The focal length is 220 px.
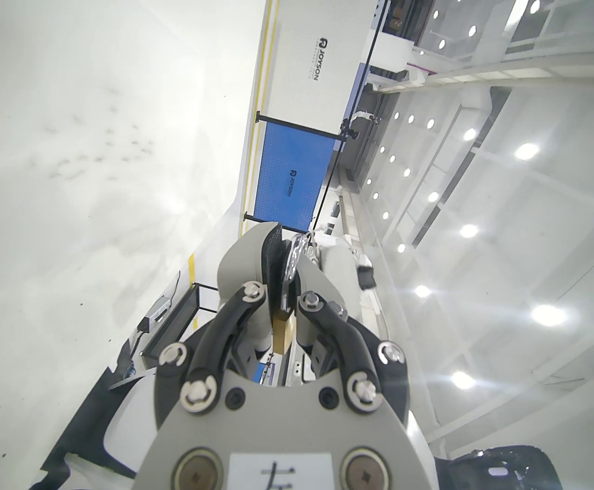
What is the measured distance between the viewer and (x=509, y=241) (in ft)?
21.554

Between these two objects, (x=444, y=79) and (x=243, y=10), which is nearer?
(x=243, y=10)

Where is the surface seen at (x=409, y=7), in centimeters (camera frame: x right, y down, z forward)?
(526.2, -1047.3, 880.0)

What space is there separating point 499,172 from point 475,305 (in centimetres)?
455.4

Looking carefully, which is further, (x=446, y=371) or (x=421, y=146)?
(x=421, y=146)

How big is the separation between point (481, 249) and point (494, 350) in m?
3.285

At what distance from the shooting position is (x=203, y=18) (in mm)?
239

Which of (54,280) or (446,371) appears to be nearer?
(54,280)

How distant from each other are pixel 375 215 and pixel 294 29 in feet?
33.554

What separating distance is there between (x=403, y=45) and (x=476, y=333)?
38.087ft

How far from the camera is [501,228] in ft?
22.474

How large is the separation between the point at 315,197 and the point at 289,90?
4.577 feet

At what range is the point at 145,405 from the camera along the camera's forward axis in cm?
39.4

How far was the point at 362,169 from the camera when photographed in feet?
40.114

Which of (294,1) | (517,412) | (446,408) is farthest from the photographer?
(446,408)

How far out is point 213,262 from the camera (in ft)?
9.264

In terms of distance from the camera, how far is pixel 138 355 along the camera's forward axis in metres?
1.633

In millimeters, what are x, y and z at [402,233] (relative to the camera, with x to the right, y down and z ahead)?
(5272, -575, 10274)

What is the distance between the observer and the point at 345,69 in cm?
235.1

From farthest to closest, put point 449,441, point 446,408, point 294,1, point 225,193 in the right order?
point 446,408 → point 449,441 → point 294,1 → point 225,193

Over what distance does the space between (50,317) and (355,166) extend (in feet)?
44.036

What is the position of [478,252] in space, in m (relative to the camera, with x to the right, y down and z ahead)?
(6.575, 0.235, 7.467)

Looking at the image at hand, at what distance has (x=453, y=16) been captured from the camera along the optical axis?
7.946 meters
